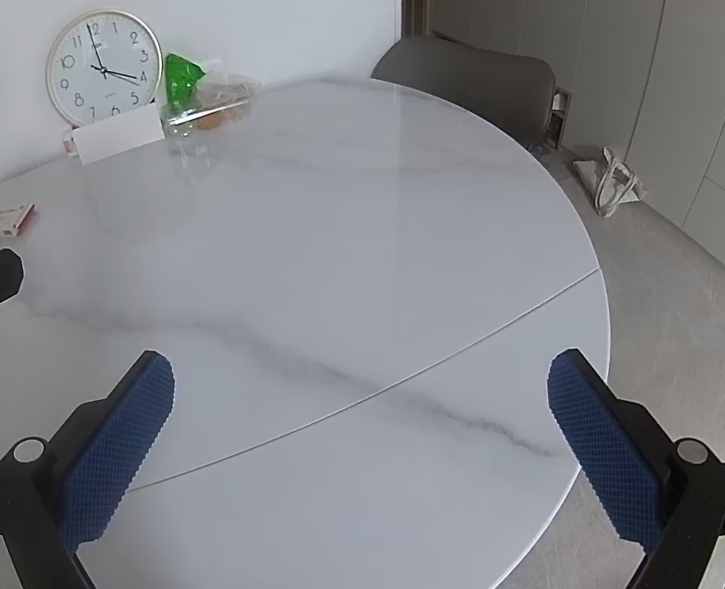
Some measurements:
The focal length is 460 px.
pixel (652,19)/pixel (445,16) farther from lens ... pixel (445,16)
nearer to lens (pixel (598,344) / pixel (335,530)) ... pixel (335,530)
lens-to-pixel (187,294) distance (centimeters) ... 56.3
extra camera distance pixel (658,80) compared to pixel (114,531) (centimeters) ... 109.5
